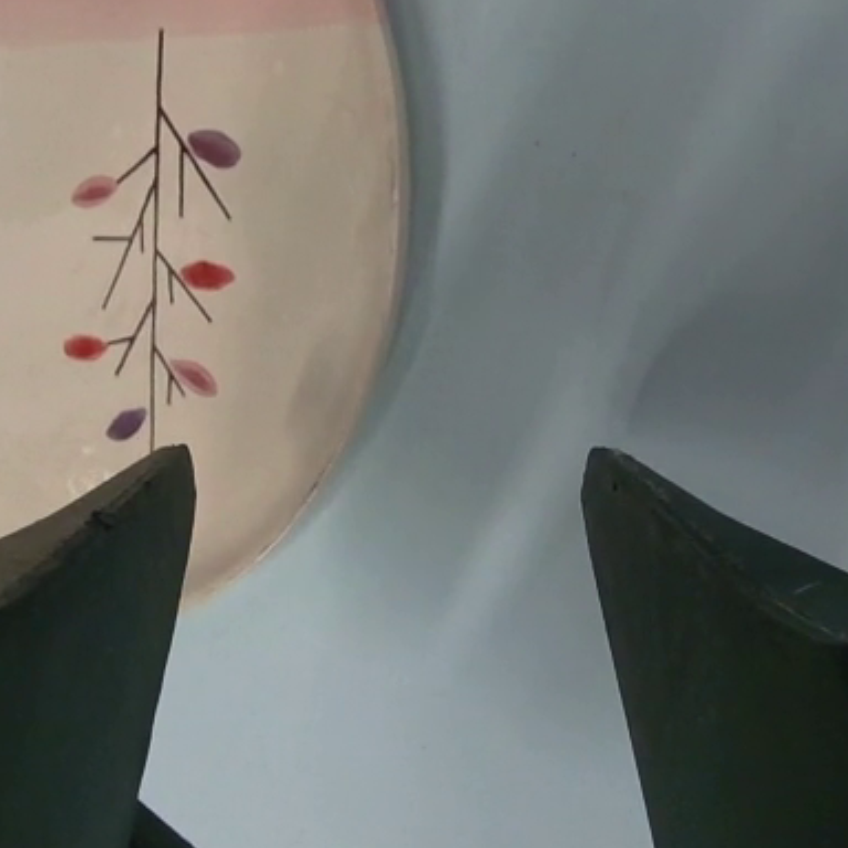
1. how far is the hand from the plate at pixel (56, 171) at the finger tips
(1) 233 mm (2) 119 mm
(2) 119 mm
